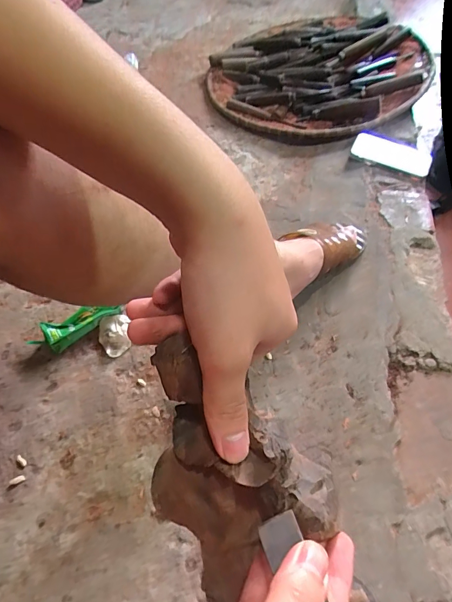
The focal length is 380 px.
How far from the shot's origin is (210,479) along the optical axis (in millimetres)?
219

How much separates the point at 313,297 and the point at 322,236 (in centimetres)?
9.4

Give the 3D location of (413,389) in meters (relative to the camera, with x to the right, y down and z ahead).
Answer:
(0.241, 0.114, 0.492)

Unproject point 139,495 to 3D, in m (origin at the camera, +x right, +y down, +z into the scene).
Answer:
(-0.104, 0.234, 0.461)

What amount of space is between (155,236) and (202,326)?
0.165 meters

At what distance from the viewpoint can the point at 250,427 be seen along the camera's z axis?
8.17 inches

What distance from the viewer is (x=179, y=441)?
8.87 inches

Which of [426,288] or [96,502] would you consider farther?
[426,288]

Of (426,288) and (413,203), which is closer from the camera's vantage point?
(426,288)

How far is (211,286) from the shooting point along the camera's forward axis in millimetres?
169

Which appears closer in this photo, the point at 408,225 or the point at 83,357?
the point at 83,357

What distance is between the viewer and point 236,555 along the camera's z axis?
0.765 feet

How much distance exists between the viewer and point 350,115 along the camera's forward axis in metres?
0.751

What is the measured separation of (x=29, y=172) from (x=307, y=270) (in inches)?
14.02

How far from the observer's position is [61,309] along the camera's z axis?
59.3 cm

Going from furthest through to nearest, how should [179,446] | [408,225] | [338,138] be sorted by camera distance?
[338,138] → [408,225] → [179,446]

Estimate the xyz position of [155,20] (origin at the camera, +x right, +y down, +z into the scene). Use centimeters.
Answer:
(-21.4, -84.8, 115.2)

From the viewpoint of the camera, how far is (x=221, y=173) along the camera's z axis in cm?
16.6

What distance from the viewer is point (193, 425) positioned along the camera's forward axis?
0.743 ft

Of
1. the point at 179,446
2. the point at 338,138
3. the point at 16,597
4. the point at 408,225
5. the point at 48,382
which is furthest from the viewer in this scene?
the point at 338,138

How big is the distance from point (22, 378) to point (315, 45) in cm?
91.2

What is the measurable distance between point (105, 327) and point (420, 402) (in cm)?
44.0

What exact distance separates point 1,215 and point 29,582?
41.0cm
